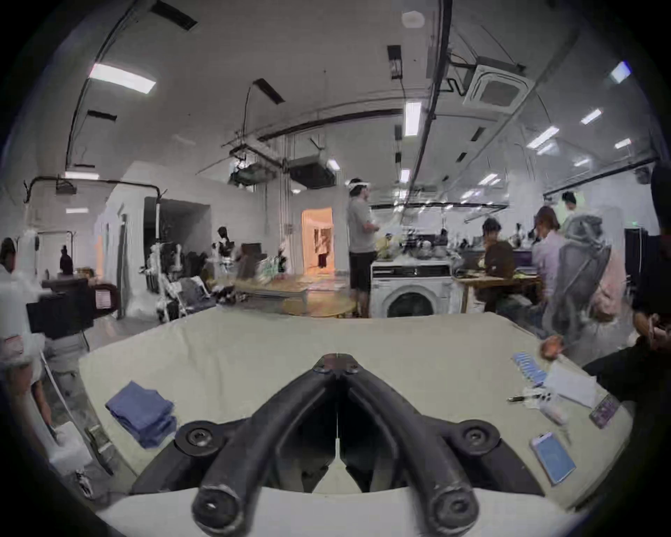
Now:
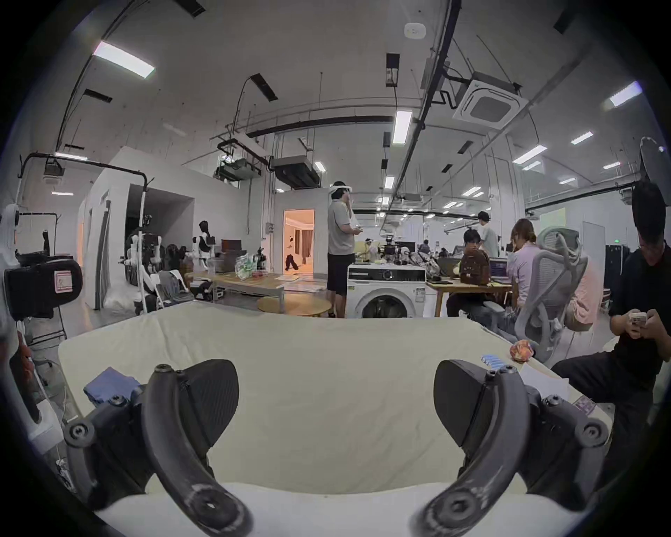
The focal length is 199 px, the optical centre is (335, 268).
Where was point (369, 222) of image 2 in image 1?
[388, 217]
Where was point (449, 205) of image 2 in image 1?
[467, 194]
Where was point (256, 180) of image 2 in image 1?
[271, 183]
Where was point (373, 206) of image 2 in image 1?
[390, 200]
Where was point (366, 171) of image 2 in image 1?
[380, 166]
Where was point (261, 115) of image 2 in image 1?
[269, 119]
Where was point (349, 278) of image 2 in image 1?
[373, 276]
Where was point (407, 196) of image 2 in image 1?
[424, 188]
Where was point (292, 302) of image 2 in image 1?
[315, 303]
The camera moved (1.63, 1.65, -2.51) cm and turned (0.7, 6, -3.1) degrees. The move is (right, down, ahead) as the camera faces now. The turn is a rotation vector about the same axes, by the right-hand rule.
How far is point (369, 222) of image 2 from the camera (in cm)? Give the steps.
Match in image 1: (388, 217)
Lens distortion: small
Without the rotation = (388, 217) rotated by (-0.7, -6, 3.1) degrees = (369, 223)
Parallax in y = 223 - 222 = 1 px, too small to triangulate
Estimated depth: about 812.5 cm
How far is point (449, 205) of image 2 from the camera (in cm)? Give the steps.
Match in image 1: (467, 194)
Lens distortion: too large to triangulate
Estimated depth: about 750.2 cm
